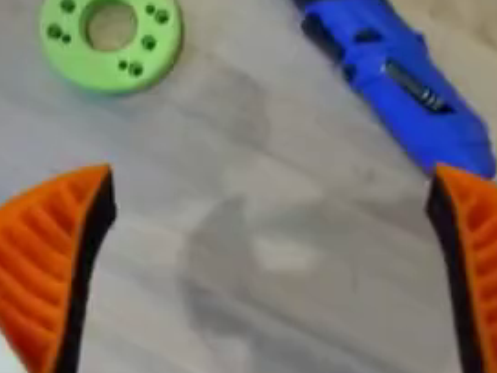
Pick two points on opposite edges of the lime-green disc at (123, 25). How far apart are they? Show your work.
Real size ≈ 9.1 cm
Endpoints: (41, 25), (181, 25)
Size in pixels = 181 - 41 = 140 px
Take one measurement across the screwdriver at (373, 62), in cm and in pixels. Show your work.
Real size ≈ 5.2 cm
Endpoints: (348, 83), (413, 29)
Size in pixels = √((413 - 348)² + (83 - 29)²) = 85 px
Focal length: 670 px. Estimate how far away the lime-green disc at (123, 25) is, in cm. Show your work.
Distance from the camera = focal length × real size / size in pixels = 670 × 9.1 / 140 = 43.5 cm
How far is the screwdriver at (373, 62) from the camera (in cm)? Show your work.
Distance from the camera = focal length × real size / size in pixels = 670 × 5.2 / 85 = 41.0 cm
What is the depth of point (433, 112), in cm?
40.8
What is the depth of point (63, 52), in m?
0.432
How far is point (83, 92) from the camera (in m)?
0.450
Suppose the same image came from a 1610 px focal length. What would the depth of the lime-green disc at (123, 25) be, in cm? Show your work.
Distance from the camera = focal length × real size / size in pixels = 1610 × 9.1 / 140 = 104.7 cm
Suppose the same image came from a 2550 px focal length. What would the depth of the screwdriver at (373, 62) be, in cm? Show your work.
Distance from the camera = focal length × real size / size in pixels = 2550 × 5.2 / 85 = 156.0 cm
